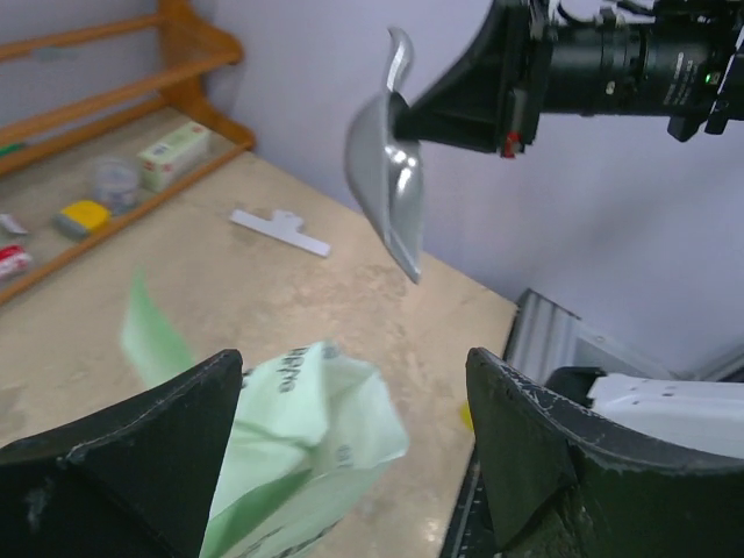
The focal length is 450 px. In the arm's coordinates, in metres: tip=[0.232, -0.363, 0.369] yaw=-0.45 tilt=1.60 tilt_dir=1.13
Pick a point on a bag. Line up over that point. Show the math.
Bag: pixel (319, 433)
Spot straight below the gripper: (291, 487)
Offset right in the picture ≈ 0.011 m
Offset up in the picture ≈ 0.028 m
Picture right, in the arm's axes = (cos(yaw), sin(yaw)) = (cos(-0.45), sin(-0.45)) = (0.900, -0.435)
Picture up, in the arm's axes = (-sin(yaw), cos(yaw)) = (0.435, 0.900)
Move = offset right × picture right + offset up × picture up = 0.011 × (0.900, -0.435) + 0.028 × (0.435, 0.900) = (0.022, 0.020) m
Target = tip + move = (0.232, -0.363) + (0.022, 0.020) = (0.254, -0.343) m
Length of the move = √(0.022² + 0.020²) = 0.030 m
Lined up before the move (within 0.02 m)? 0.030 ≥ 0.02, so no
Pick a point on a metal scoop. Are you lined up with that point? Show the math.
Metal scoop: pixel (384, 165)
Spot straight below the gripper: (291, 487)
Offset right in the picture ≈ 0.019 m
Offset up in the picture ≈ 0.156 m
Picture right, in the arm's axes = (cos(yaw), sin(yaw)) = (cos(-0.45), sin(-0.45)) = (0.900, -0.435)
Picture up, in the arm's axes = (-sin(yaw), cos(yaw)) = (0.435, 0.900)
Move = offset right × picture right + offset up × picture up = 0.019 × (0.900, -0.435) + 0.156 × (0.435, 0.900) = (0.085, 0.132) m
Target = tip + move = (0.232, -0.363) + (0.085, 0.132) = (0.317, -0.231) m
Length of the move = √(0.085² + 0.132²) = 0.157 m
Lined up (within 0.02 m)? 0.157 ≥ 0.02, so no
